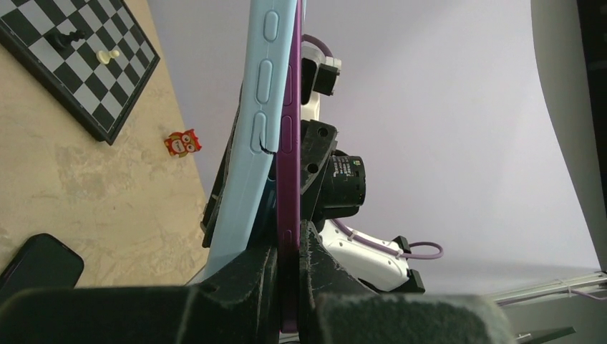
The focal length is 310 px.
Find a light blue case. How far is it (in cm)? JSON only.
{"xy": [260, 148], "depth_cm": 8.7}
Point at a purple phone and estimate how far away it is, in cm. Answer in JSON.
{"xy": [289, 150], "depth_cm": 9.2}
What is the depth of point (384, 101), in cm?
76.8
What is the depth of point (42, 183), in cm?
38.2
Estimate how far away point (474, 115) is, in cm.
75.8
